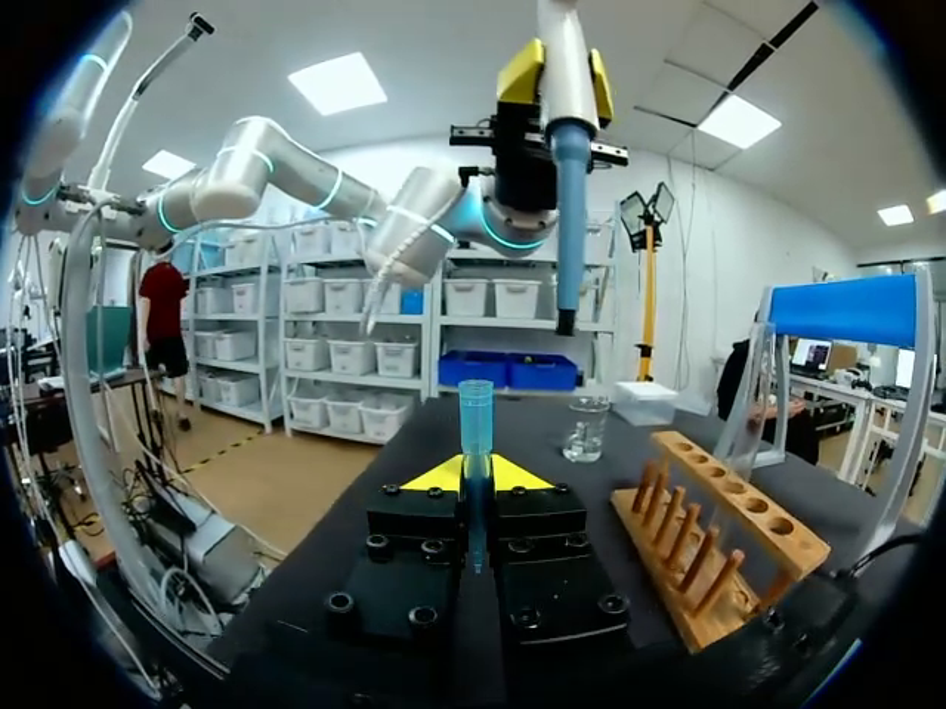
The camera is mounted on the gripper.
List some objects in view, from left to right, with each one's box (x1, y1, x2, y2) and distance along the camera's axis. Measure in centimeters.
- white storage bin: [216, 331, 257, 360], 218.9 cm
- white storage bin: [217, 374, 260, 406], 212.5 cm
- white storage bin: [284, 278, 324, 313], 190.6 cm
- white metal shelf: [284, 369, 423, 390], 197.1 cm
- white storage bin: [285, 338, 330, 372], 198.8 cm
- white storage bin: [324, 278, 364, 315], 198.4 cm
- white storage bin: [325, 391, 364, 434], 197.8 cm
- white storage bin: [328, 340, 375, 375], 198.1 cm
- white storage bin: [361, 394, 412, 443], 195.2 cm
- white storage bin: [375, 343, 418, 378], 200.4 cm
- blue storage bin: [401, 290, 424, 315], 197.0 cm
- blue storage bin: [439, 350, 508, 388], 187.3 cm
- white storage bin: [443, 279, 488, 318], 194.3 cm
- white storage bin: [494, 279, 541, 319], 188.9 cm
- blue storage bin: [508, 354, 578, 391], 182.2 cm
- white storage bin: [612, 383, 677, 427], 54.4 cm

